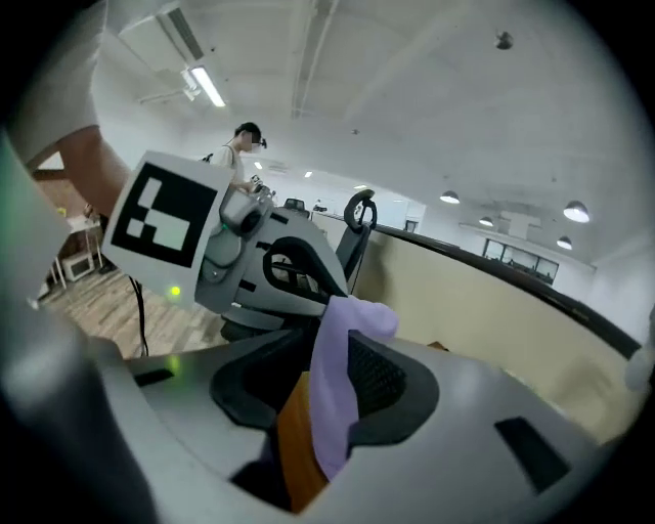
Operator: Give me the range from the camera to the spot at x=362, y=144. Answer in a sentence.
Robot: The estimated depth of the spot at x=362, y=144 from the camera is 320.8 cm.
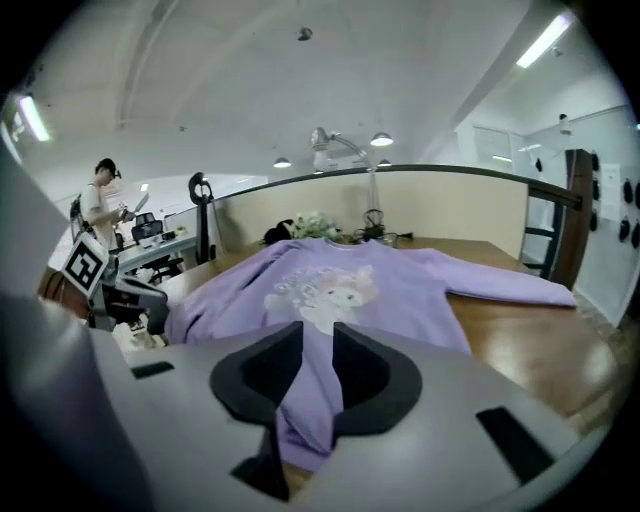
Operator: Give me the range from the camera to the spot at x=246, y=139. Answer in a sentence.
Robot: The estimated depth of the spot at x=246, y=139 from the camera is 359.0 cm.
